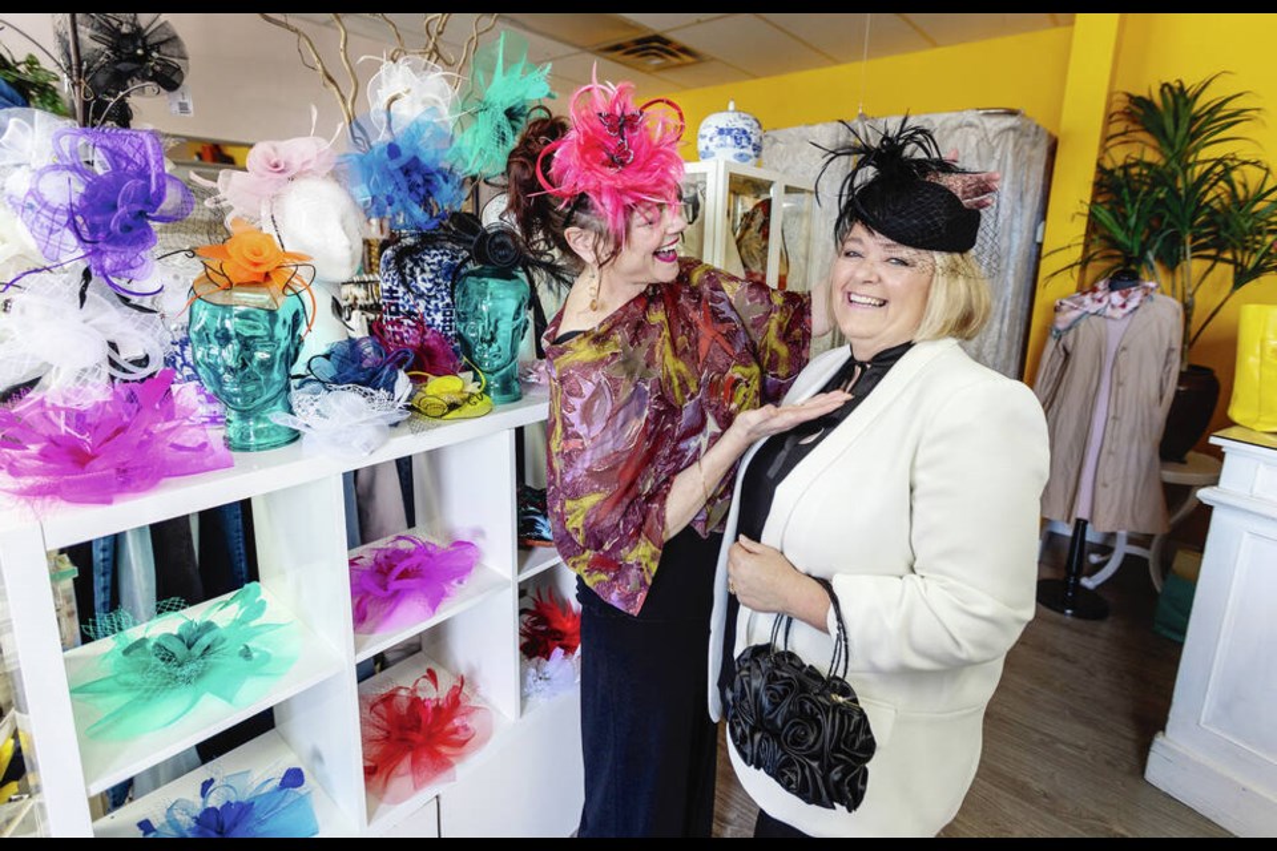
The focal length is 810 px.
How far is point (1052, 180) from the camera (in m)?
3.461
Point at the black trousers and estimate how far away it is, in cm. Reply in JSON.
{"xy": [651, 702], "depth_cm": 144.2}
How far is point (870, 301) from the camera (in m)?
1.175
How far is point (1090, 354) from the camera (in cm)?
292.8
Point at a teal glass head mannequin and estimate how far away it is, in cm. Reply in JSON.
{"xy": [249, 364], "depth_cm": 117.2}
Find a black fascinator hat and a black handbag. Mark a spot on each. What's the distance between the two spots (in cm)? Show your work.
Black fascinator hat: at (902, 190), depth ≈ 113.2 cm
Black handbag: at (802, 718), depth ≈ 110.0 cm
Difference in the image plane ≈ 74.0 cm
Depth difference = 113.2 − 110.0 = 3.2 cm
Straight-line distance = √(difference in the image plane² + depth difference²) = √(74.0² + 3.2²) = 74.1 cm
